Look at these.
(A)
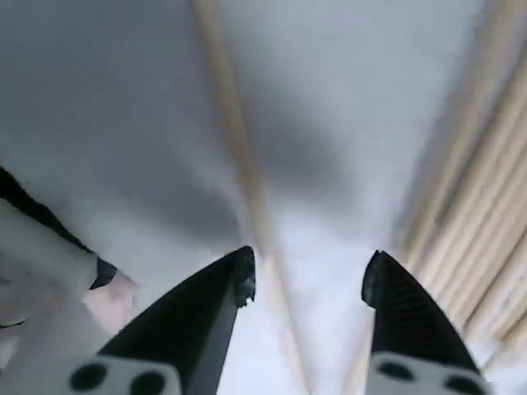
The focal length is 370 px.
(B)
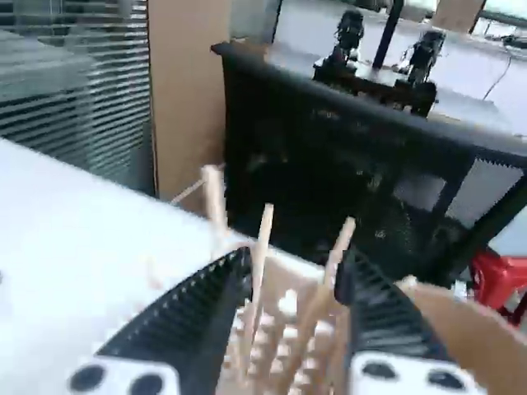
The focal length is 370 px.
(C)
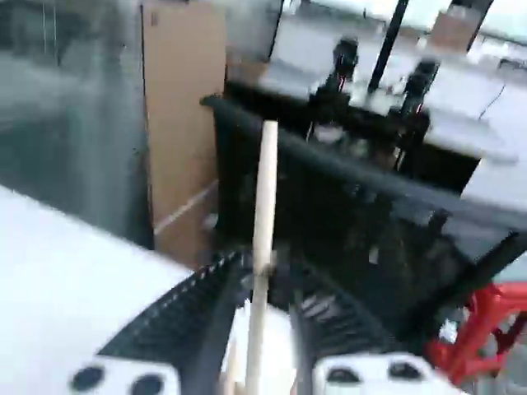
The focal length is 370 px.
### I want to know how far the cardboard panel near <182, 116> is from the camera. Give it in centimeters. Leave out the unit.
120.7

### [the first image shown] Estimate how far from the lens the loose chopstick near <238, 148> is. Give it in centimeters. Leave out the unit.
13.4

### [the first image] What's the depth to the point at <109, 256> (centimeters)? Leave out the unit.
15.6

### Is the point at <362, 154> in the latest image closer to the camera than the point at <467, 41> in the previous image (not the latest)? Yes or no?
yes

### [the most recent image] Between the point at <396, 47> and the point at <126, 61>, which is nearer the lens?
point at <126, 61>

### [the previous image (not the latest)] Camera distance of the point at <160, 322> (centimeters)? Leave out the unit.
9.4

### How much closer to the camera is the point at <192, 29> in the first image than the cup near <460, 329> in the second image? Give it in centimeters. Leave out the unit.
4.7

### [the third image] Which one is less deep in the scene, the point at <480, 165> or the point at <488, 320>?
point at <488, 320>

